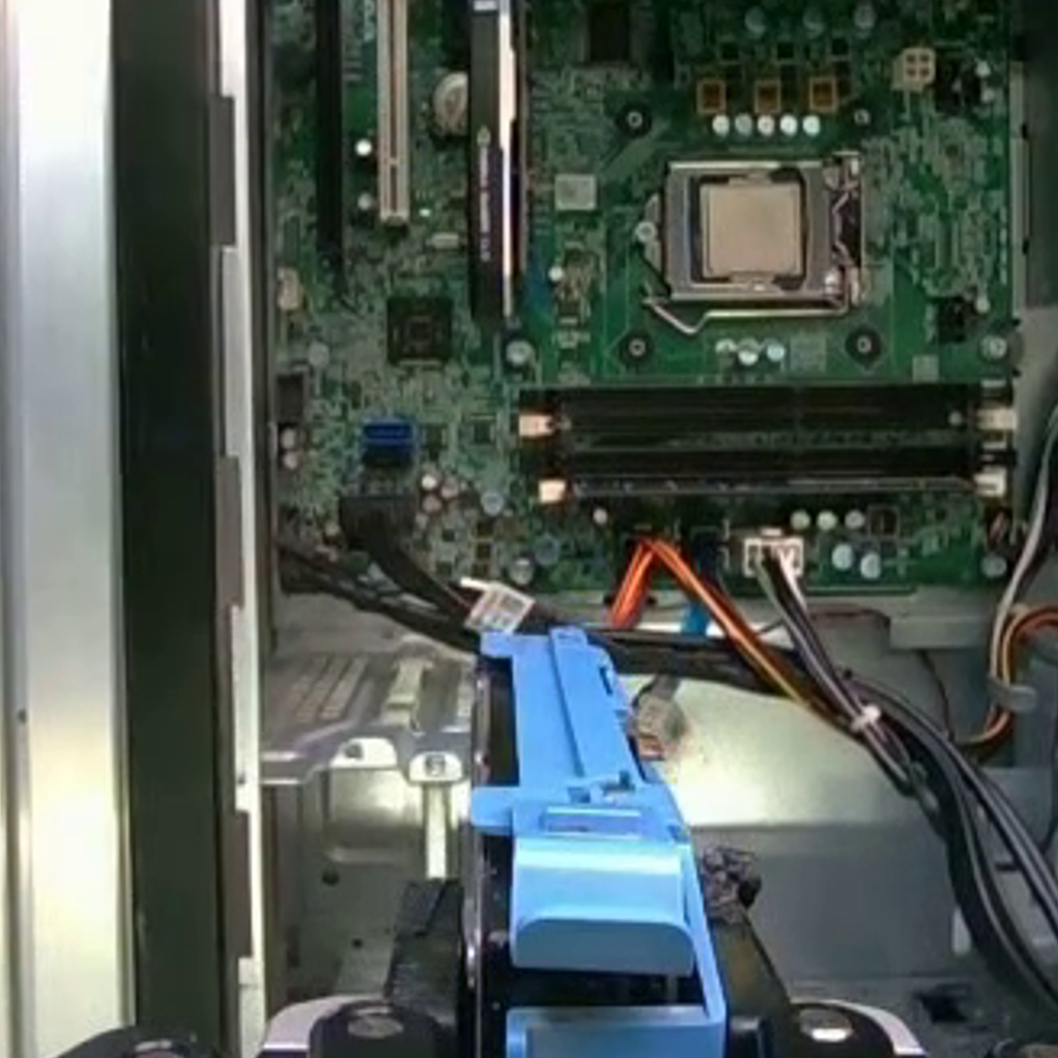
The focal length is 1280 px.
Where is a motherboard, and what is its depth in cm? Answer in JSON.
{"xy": [643, 198], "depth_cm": 41.8}
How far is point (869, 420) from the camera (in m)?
0.415
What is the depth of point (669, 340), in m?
0.420
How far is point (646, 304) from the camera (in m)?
0.416
